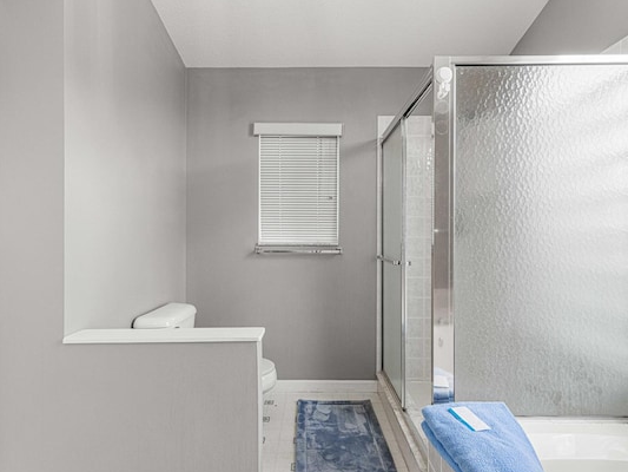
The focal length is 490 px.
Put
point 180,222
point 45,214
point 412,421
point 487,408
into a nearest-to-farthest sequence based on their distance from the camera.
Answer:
1. point 487,408
2. point 45,214
3. point 412,421
4. point 180,222

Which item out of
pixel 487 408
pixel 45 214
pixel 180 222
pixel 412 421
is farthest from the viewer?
pixel 180 222

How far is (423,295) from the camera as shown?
8.86ft

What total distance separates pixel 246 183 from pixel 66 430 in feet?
7.27

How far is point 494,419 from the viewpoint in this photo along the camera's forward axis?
4.31 ft

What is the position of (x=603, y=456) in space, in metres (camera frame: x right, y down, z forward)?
(0.98, 0.74, 1.66)

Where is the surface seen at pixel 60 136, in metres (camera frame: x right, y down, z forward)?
(-0.89, -0.35, 1.72)

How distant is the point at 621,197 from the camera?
1826mm

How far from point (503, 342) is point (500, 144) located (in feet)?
2.40

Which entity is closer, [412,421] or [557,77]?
[557,77]

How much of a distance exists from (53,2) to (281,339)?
255 cm

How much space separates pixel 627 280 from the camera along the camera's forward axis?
1.83 metres

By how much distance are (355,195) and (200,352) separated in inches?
83.9

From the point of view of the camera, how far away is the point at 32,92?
1.72 m

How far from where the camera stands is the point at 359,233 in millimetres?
3618

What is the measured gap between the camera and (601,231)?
1.83m

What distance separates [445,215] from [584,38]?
1.26m

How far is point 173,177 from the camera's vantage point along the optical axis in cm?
322

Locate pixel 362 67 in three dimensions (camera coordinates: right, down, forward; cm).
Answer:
(35, -123, 361)

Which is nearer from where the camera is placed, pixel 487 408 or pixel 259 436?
pixel 487 408

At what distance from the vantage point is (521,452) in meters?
1.17

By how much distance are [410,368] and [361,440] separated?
0.49 meters

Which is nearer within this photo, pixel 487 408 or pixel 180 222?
pixel 487 408
